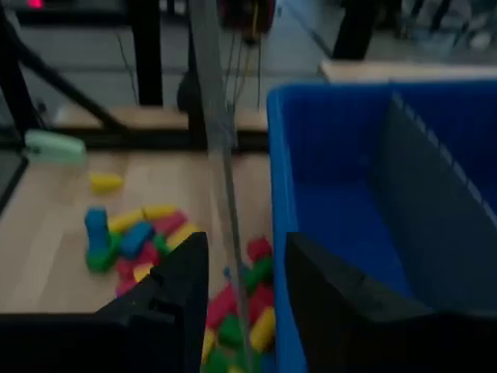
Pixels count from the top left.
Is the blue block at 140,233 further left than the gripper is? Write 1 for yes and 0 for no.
1
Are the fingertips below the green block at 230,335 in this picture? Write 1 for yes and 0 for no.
0
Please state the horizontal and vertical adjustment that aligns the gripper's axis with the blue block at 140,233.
125 millimeters to the left, 201 millimeters down
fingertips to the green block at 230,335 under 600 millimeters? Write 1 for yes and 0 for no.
1
